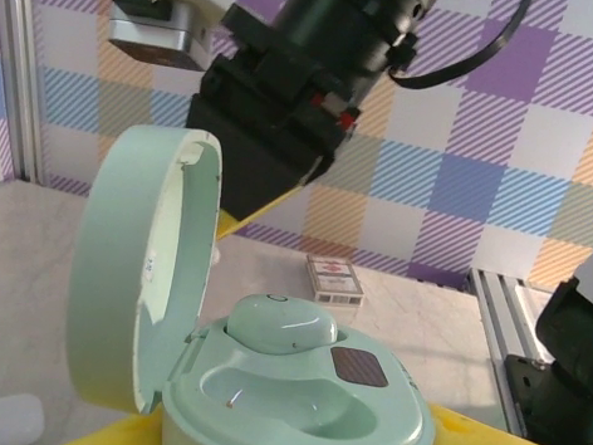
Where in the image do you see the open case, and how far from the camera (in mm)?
(289,429), 59 mm

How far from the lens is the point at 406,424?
64 mm

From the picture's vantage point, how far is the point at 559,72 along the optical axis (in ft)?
2.085

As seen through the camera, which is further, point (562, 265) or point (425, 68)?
point (562, 265)

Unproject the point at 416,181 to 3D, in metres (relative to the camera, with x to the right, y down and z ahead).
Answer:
(0.174, -0.059, 0.722)

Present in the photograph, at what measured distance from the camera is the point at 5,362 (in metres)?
0.422

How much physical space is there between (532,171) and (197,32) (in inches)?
22.97

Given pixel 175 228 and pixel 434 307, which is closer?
pixel 175 228

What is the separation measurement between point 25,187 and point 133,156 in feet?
2.549

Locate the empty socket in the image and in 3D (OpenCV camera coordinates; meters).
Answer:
(277, 402), at (-0.003, 0.026, 0.070)

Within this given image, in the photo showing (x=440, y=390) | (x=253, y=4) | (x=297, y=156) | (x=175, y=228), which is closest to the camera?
(x=175, y=228)

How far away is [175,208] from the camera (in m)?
0.094

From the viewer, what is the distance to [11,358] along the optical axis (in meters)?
0.428

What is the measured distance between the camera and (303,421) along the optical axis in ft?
0.223

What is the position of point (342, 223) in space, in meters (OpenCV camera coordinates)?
(0.071, 0.002, 0.767)

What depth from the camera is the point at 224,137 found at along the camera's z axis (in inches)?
8.25

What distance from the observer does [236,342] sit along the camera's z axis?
0.274 feet

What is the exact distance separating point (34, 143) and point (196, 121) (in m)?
0.701

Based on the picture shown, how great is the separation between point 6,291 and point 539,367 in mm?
584
